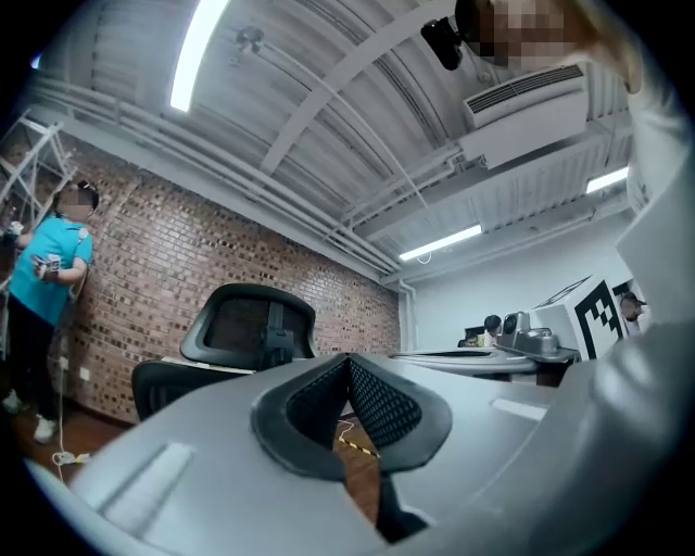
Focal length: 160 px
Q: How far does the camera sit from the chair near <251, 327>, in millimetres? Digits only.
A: 320
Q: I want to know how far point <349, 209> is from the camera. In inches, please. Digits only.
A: 88.3
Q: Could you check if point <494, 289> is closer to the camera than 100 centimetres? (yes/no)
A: no
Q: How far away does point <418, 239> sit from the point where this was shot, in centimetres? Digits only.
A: 287.2
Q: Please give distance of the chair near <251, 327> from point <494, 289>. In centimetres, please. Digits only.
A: 340.9
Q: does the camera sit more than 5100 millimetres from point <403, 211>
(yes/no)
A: no
